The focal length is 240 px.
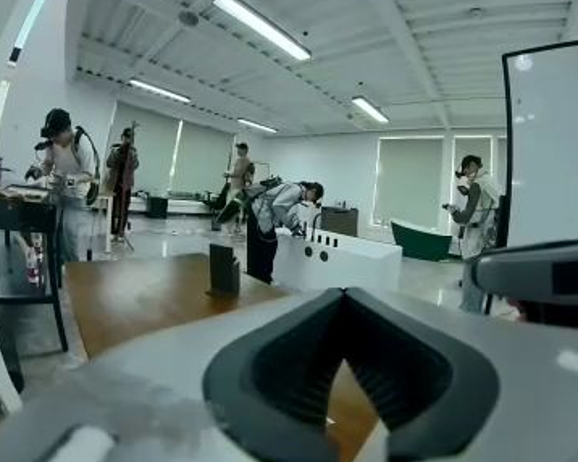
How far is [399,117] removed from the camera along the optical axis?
3.879 meters

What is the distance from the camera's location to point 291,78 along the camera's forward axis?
123.15 inches

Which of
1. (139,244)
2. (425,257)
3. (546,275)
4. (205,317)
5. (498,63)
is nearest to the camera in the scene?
(546,275)

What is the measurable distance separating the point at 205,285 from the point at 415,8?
2.587 metres

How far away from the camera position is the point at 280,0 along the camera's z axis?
1.655 metres

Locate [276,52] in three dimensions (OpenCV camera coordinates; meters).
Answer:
(-0.243, -2.300, 2.650)

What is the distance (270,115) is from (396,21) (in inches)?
132.57

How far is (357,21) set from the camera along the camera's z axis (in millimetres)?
1759

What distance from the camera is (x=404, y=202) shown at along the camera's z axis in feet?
13.610

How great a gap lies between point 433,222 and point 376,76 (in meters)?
2.798

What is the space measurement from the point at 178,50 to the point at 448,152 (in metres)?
4.825

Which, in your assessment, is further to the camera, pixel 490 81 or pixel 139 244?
pixel 139 244

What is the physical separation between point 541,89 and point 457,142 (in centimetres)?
383.5

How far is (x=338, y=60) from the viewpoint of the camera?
101.12 inches

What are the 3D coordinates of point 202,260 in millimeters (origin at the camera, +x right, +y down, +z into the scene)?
(-379, 139, 1101)

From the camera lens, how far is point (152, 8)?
1.703m

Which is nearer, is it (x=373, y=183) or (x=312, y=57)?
(x=312, y=57)

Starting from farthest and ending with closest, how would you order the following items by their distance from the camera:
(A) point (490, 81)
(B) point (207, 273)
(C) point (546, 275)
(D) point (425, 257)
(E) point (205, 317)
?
(D) point (425, 257)
(A) point (490, 81)
(B) point (207, 273)
(E) point (205, 317)
(C) point (546, 275)

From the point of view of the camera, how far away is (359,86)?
3.164 meters

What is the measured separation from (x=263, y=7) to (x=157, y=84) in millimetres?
3132

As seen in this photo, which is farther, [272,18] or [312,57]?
[312,57]

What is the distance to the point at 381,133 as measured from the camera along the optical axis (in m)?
4.081

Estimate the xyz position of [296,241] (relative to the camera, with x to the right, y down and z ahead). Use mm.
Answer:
(76, 116, 2688)
